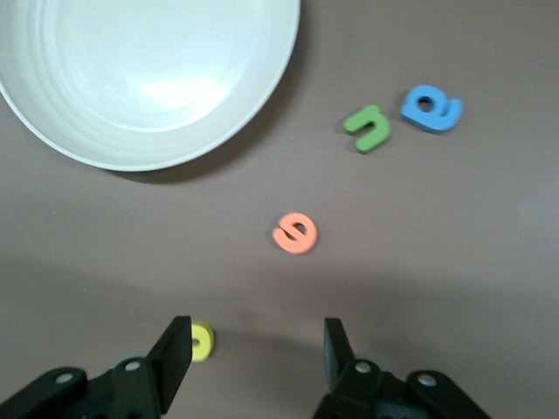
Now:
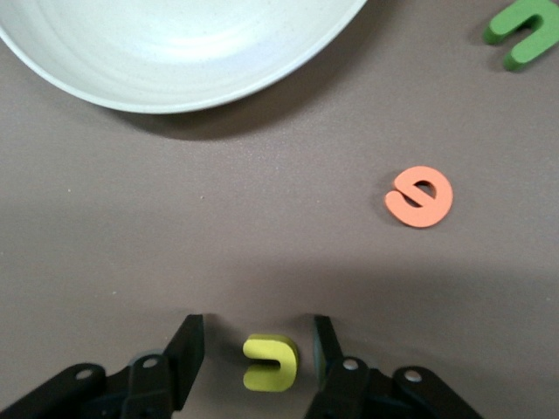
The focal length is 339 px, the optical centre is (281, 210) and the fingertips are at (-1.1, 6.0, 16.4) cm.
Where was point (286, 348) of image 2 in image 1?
[204, 331]
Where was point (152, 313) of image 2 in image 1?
[114, 305]
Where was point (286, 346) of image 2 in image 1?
[204, 330]
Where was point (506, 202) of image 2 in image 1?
[352, 239]
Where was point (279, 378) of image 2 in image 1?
[199, 351]
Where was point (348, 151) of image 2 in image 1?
[252, 198]
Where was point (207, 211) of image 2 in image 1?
[155, 233]
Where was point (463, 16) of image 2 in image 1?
[331, 112]
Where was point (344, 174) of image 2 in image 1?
[249, 214]
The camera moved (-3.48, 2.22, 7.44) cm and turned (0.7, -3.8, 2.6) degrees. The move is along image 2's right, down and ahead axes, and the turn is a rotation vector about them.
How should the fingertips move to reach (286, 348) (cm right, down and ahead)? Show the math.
In image 1: (204, 331)
Lens distortion: small
Corrected for the turn = (204, 331) rotated by (-0.7, 3.8, -2.6) degrees = (233, 337)
Shift in x = 233 - 286 = -53 px
Pixels from centre = 233 - 281 = -48 px
Depth = (focal length * move right - pixels from centre * move ahead) / shift = (339 * (-3.48) - (-48) * 7.44) / (-53) = (-1179.72 - (-357.12)) / (-53) = -822.6 / (-53) = 15.5 cm
Right of the camera = (x - centre x) * depth / focal length = (286 - 281) * 15.5 / 339 = 0.2 cm
Down from the camera = (y - centre y) * depth / focal length = (348 - 210) * 15.5 / 339 = 6.3 cm
Offset = (right, down, depth) - fingertips = (0.2, 6.3, 15.5) - (-1.1, 6.0, 16.4) = (1.3, 0.3, -0.9) cm
Between the fingers? yes
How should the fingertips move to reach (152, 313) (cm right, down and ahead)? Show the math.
In image 1: (114, 305)
Lens distortion: small
Corrected for the turn = (114, 305) rotated by (-0.7, 3.8, -2.6) degrees = (145, 313)
Shift in x = 145 - 152 = -7 px, too small to triangulate
Depth: about 16.7 cm
Right of the camera = (x - centre x) * depth / focal length = (152 - 281) * 16.7 / 339 = -6.4 cm
Down from the camera = (y - centre y) * depth / focal length = (313 - 210) * 16.7 / 339 = 5.1 cm
Offset = (right, down, depth) - fingertips = (-6.4, 5.1, 16.7) - (-1.1, 6.0, 16.4) = (-5.3, -0.9, 0.3) cm
Between the fingers? no
